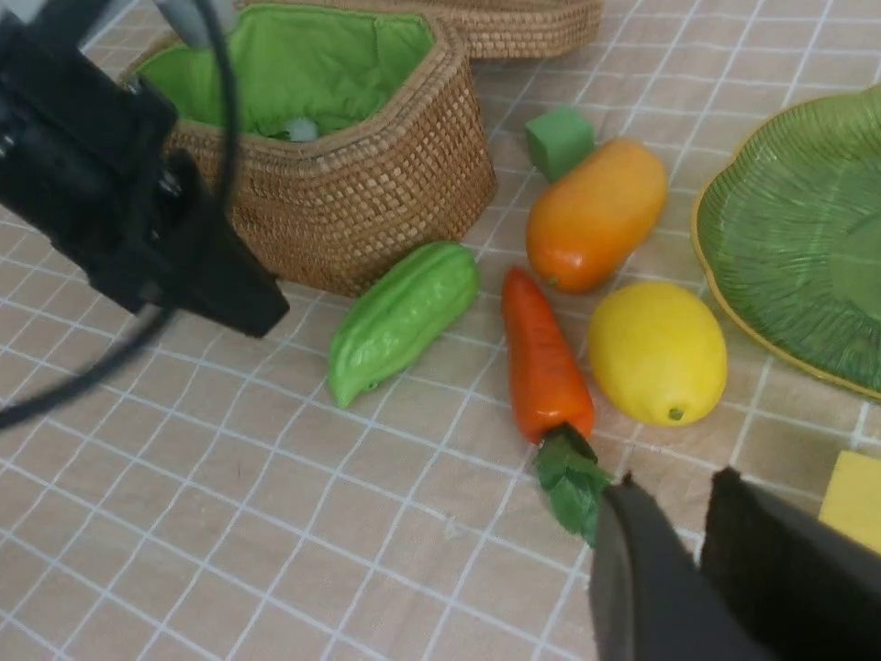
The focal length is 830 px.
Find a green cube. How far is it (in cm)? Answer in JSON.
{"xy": [559, 140], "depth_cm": 56.2}
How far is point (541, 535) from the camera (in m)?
0.42
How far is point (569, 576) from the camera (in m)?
0.40
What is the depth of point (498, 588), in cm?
41.2
